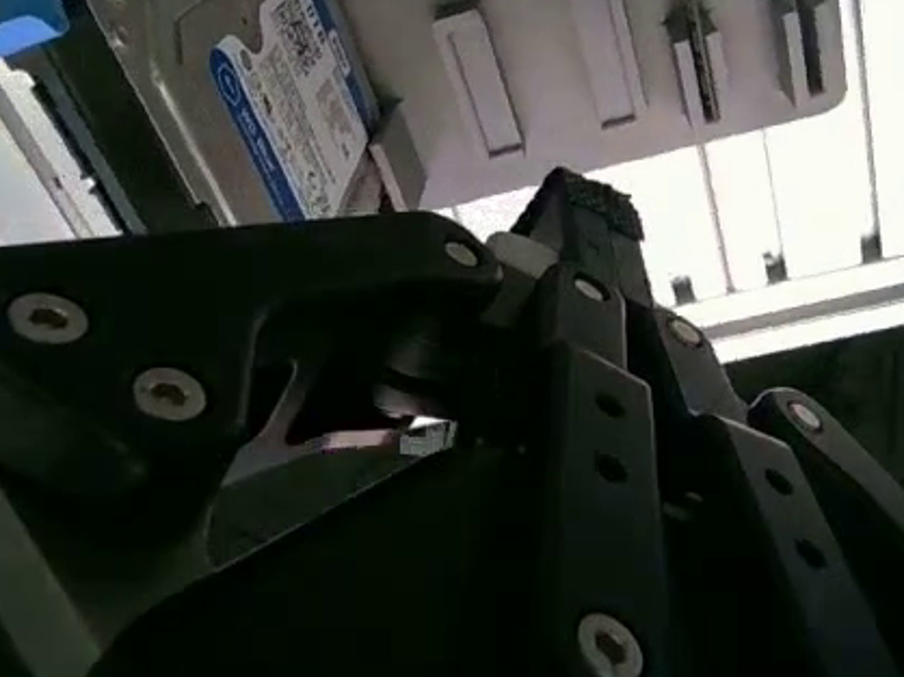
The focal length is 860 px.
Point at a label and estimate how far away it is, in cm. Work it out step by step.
Location: (293, 91)
Endpoints: (260, 23), (343, 194)
Apparent size = sqrt((343 - 260)^2 + (194 - 23)^2) = 190 px
Real size ≈ 5.4 cm
Distance from the camera = focal length * real size / apparent size = 860 * 5.4 / 190 = 24.4 cm
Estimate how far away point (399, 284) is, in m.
0.10
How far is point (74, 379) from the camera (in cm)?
6.8
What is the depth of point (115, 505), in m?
0.07
